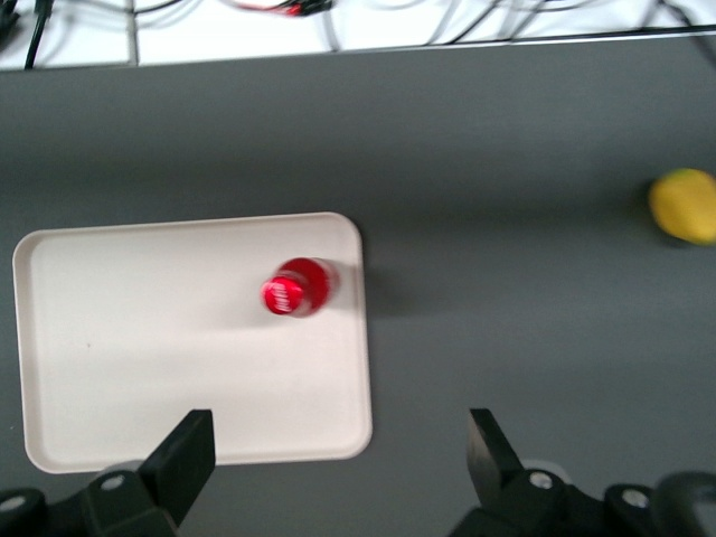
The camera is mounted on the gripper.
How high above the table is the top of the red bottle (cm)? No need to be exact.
~18 cm
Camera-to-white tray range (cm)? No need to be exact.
~47 cm
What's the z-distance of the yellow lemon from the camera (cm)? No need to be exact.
~43 cm
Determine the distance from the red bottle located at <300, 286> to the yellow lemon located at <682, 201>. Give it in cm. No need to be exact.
~39 cm
